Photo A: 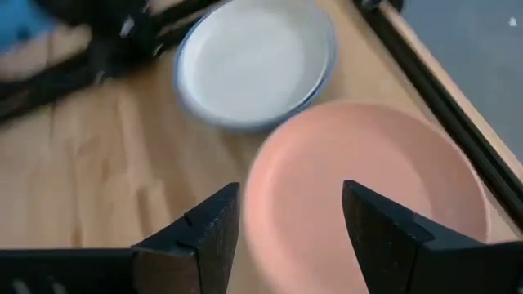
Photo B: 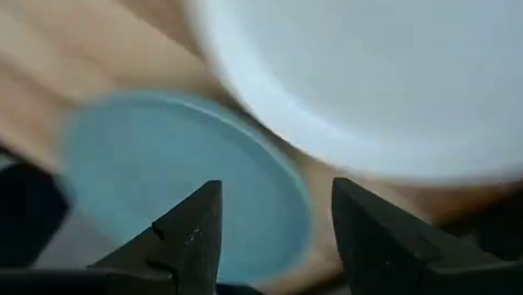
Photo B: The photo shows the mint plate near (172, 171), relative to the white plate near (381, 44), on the left.
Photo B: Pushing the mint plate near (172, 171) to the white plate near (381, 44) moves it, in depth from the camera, closer
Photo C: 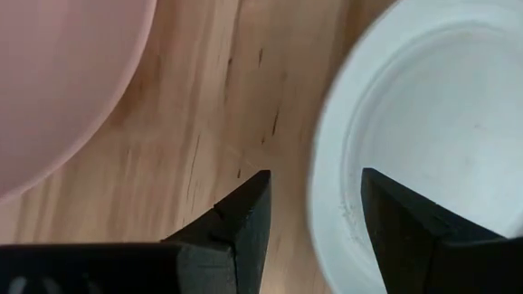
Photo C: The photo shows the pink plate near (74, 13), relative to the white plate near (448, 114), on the left.
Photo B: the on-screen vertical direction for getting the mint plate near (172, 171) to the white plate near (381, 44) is up
